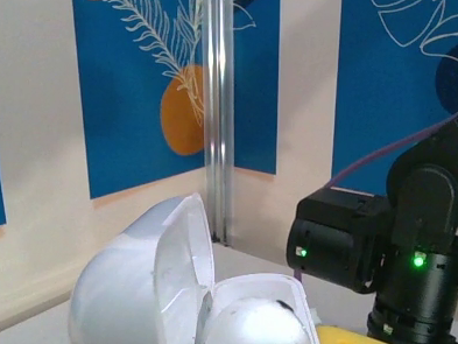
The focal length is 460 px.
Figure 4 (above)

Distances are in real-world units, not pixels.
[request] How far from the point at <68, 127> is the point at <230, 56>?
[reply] ~32.7 centimetres
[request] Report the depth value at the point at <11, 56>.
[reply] ~58.1 centimetres
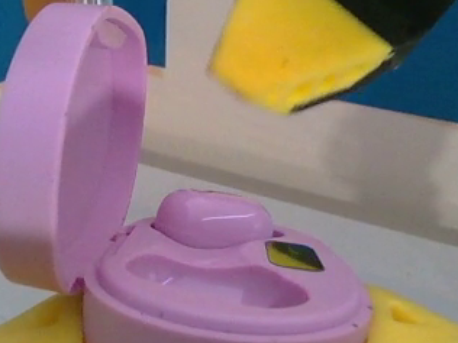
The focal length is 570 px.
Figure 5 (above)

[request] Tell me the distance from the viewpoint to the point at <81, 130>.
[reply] ~9.4 centimetres
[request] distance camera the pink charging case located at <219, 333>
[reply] ~6.4 centimetres
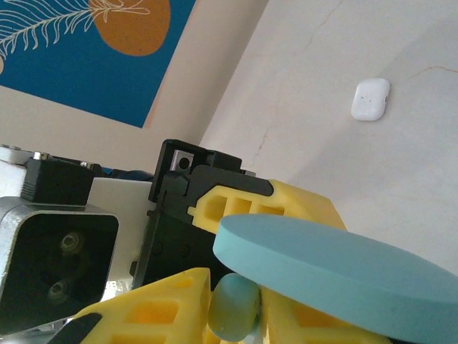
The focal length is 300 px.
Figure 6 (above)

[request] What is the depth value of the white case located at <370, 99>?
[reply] ~40.5 centimetres
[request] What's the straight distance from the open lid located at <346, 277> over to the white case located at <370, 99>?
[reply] ~40.9 centimetres
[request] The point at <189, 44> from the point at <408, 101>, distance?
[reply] ~47.8 centimetres
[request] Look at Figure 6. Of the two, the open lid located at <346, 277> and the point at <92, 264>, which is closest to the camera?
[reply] the open lid located at <346, 277>
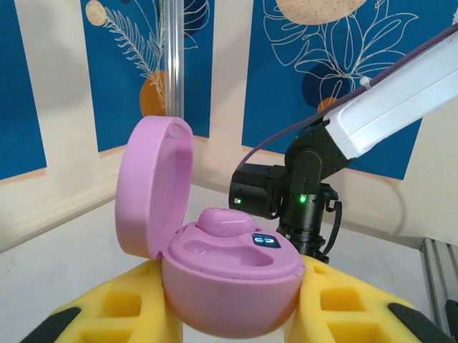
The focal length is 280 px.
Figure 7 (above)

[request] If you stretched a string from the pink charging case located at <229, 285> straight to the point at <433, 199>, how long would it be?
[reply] ~72.3 centimetres
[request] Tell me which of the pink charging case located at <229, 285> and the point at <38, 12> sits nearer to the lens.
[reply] the pink charging case located at <229, 285>
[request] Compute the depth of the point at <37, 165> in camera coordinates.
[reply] ~56.9 centimetres
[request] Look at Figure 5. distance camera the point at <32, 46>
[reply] ~6.5 centimetres
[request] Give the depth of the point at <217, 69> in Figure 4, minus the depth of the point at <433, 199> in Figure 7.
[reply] 21.9 centimetres
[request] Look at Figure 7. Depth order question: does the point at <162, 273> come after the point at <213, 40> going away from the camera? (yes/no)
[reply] no
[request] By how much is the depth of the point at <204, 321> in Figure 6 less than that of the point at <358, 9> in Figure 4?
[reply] 59.4 centimetres
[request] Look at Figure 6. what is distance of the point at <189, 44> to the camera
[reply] ~67.5 centimetres
